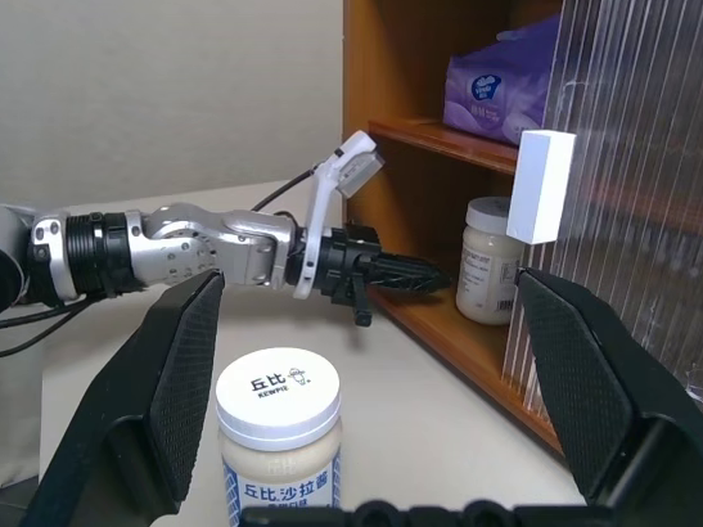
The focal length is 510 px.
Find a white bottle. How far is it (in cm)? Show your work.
Pixel: (492, 256)
Edges: (484, 322), (498, 197)
Size in the image = √((498 - 484)² + (322 - 197)²) = 126 px
Physical size ≈ 9.1 cm
Depth = focal length × physical size / size in the image = 510 × 9.1 / 126 = 36.8 cm
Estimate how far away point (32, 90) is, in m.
0.81
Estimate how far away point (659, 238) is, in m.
0.21
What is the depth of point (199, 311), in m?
0.09
